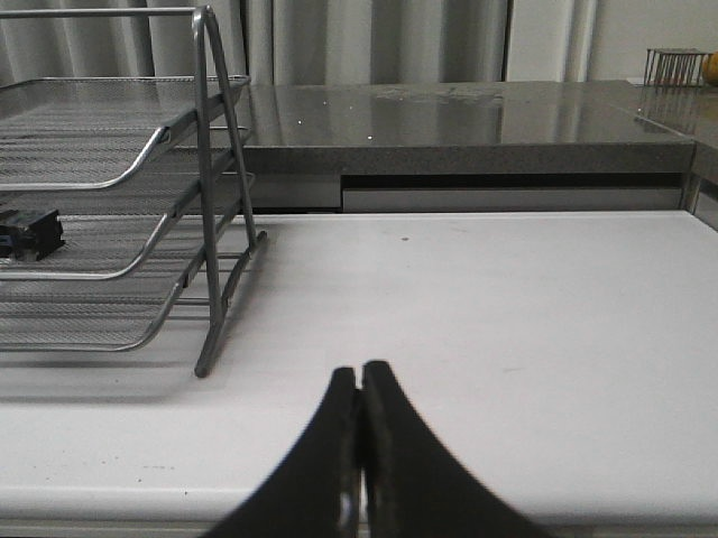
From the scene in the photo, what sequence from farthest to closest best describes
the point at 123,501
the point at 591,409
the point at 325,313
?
the point at 325,313 → the point at 591,409 → the point at 123,501

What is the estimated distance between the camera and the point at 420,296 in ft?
1.79

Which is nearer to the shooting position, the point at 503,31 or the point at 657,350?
the point at 657,350

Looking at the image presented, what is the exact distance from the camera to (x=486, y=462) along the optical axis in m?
0.35

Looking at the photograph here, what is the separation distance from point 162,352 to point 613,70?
1170 mm

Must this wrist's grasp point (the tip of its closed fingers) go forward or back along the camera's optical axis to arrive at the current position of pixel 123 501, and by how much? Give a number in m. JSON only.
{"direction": "forward", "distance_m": 0.217}

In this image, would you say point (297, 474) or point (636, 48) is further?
point (636, 48)

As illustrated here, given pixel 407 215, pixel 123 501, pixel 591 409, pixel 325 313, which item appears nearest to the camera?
pixel 123 501

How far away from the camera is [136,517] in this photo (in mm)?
332

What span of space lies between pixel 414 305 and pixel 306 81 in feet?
2.99

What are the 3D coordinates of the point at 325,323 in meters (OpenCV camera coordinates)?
(-0.027, 0.062, 0.504)

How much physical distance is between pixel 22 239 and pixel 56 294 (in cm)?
15.4

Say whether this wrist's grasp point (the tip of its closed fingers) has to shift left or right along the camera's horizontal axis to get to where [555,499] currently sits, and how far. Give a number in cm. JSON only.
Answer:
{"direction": "right", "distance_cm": 11.5}

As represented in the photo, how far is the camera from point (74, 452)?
365 millimetres

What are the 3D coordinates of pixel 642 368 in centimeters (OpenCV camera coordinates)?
(22.6, 8.8, 43.9)

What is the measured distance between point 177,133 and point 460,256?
34.5cm

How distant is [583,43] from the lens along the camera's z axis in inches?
46.53

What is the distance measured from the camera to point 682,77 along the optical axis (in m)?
1.12

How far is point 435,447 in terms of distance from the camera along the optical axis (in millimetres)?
80

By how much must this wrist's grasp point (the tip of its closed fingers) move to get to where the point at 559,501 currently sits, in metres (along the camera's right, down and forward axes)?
(0.116, 0.112, 0.210)

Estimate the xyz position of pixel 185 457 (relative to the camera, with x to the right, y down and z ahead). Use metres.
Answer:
(-0.110, 0.130, 0.359)

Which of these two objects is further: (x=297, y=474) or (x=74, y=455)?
(x=74, y=455)

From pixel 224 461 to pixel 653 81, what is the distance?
116.3 centimetres

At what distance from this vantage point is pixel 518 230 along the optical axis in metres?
0.69

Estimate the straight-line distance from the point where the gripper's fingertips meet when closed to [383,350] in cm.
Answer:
35.2

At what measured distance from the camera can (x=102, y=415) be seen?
39.6cm

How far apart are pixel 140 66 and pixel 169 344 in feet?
3.27
